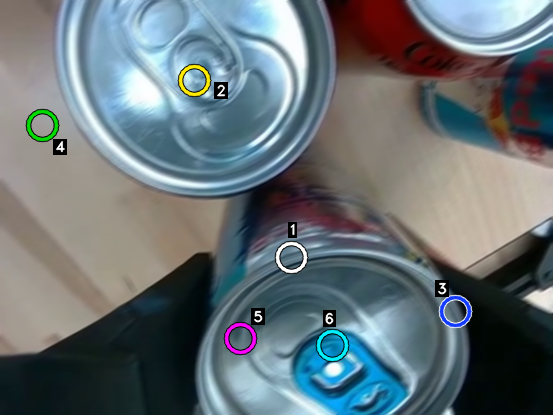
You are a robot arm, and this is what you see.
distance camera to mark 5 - 7.5 centimeters.
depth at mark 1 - 6.9 centimeters.
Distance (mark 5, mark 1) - 1.9 centimeters.
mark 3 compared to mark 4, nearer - Mark 3.
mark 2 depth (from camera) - 8.2 centimeters.
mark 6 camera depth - 7.2 centimeters.
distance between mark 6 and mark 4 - 22.9 centimeters.
